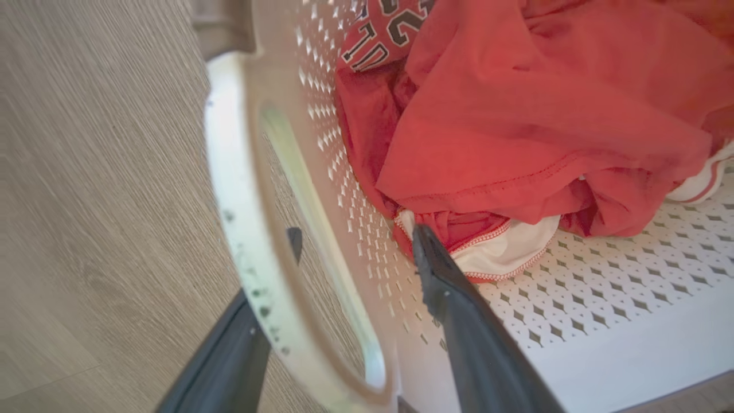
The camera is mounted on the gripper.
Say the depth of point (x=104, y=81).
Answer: Around 0.200 m.
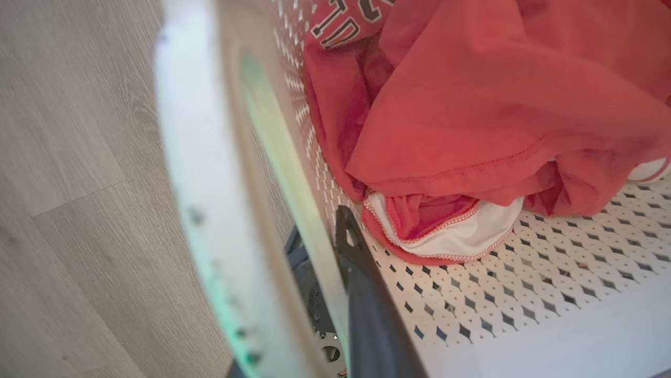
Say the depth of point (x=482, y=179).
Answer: Around 0.130 m.
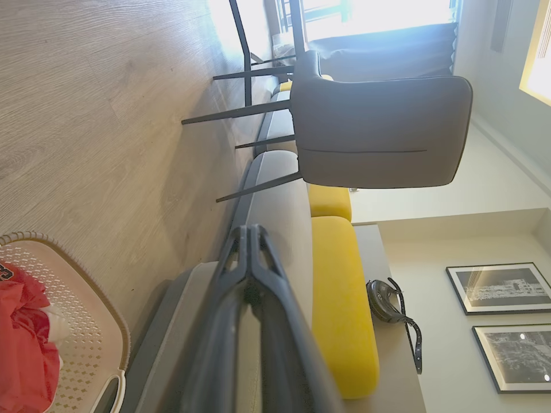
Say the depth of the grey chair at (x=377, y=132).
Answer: Around 0.955 m.
